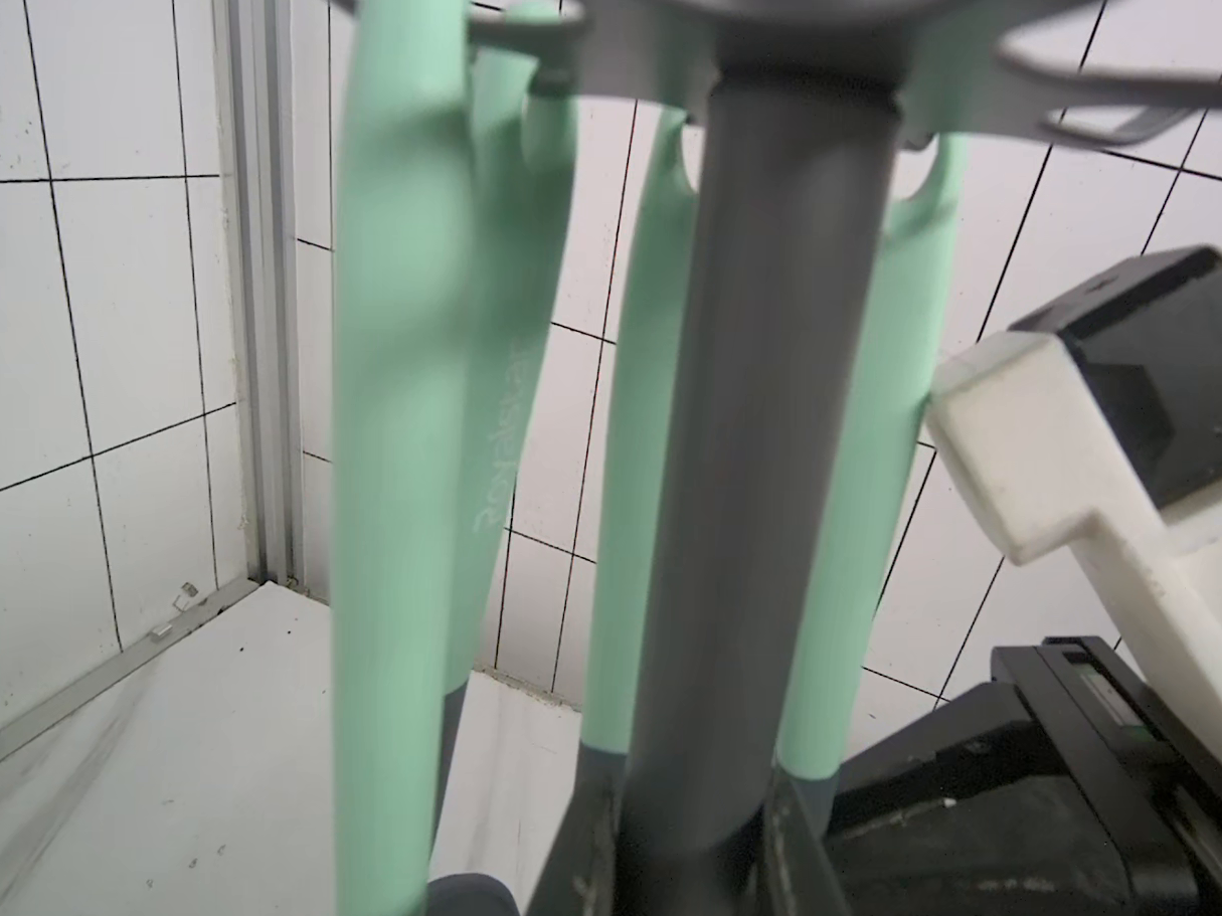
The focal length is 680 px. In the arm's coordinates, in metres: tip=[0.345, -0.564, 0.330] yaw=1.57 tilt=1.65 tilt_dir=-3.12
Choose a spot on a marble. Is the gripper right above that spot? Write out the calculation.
Marble: pixel (118, 883)
Spot straight below the gripper: below the picture
Error right in the picture ≈ -0.233 m
Error up in the picture ≈ 0.164 m
Picture right, in the arm's axes = (cos(yaw), sin(yaw)) = (cos(1.57), sin(1.57)) = (0.001, 1.000)
Picture up, in the arm's axes = (-sin(yaw), cos(yaw)) = (-1.000, 0.001)
Move = error right * picture right + error up * picture up = -0.233 * (0.001, 1.000) + 0.164 * (-1.000, 0.001) = (-0.164, -0.233) m
New position = tip + move = (0.345, -0.564) + (-0.164, -0.233) = (0.181, -0.797) m
Distance to move = sqrt((-0.164)^2 + (-0.233)^2) = 0.285 m
Lined up (within 0.02 m)? 0.285 >= 0.02, so no
